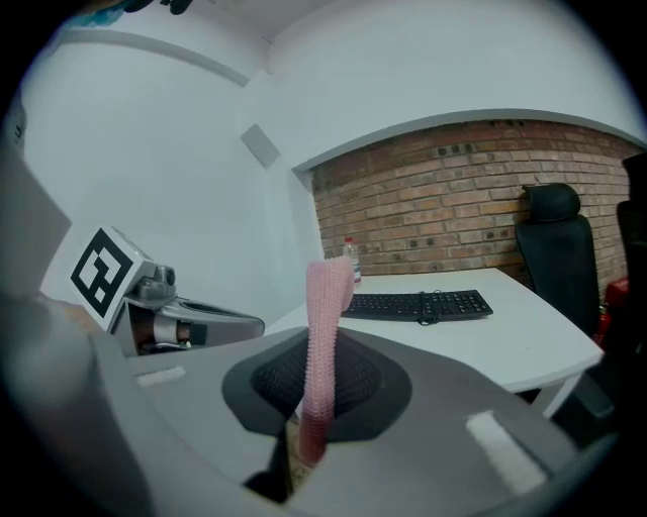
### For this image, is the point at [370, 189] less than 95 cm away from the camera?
Yes

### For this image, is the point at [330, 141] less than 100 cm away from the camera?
Yes

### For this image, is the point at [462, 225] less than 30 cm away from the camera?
No

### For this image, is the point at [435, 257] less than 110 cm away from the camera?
Yes

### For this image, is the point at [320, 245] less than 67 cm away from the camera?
No

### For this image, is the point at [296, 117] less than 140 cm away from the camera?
Yes

